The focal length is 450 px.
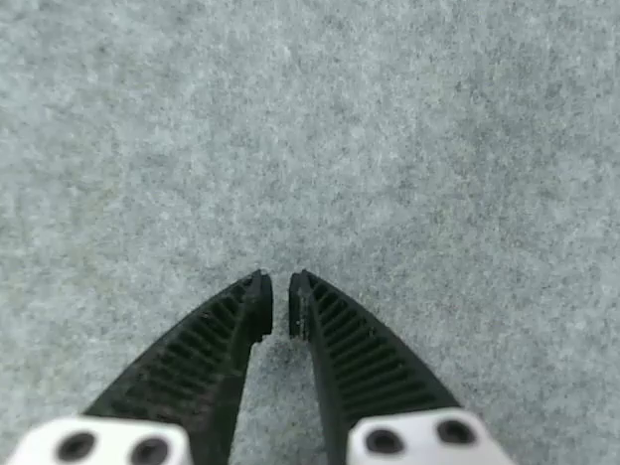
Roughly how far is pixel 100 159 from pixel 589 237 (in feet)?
0.526

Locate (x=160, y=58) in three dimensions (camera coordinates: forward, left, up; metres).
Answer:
(0.136, 0.045, 0.053)

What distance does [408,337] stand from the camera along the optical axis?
145mm

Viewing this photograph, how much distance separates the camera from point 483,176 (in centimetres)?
15.1

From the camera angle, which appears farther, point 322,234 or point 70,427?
point 322,234

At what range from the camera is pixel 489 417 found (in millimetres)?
147

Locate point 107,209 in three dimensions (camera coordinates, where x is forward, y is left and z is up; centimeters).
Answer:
(13.2, 5.9, 0.7)

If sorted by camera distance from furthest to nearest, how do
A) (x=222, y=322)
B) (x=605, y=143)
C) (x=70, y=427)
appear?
(x=605, y=143)
(x=222, y=322)
(x=70, y=427)

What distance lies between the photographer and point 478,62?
15.2 centimetres

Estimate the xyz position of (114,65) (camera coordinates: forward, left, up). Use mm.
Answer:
(133, 58, 50)

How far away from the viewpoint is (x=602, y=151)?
0.519ft

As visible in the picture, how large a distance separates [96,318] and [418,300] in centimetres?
9.8

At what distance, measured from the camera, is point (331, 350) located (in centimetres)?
10.3

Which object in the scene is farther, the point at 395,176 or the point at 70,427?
the point at 395,176

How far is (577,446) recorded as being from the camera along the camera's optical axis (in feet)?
0.500

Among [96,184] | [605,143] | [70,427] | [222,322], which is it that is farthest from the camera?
[605,143]

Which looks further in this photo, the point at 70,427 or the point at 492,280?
the point at 492,280

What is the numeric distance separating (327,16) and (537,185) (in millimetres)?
89

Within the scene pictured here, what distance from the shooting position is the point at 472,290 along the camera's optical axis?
148 mm

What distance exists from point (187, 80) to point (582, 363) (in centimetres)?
15.8

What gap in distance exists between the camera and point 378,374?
0.313 ft

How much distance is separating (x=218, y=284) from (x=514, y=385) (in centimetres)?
10.1

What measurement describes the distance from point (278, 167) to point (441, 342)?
0.250ft
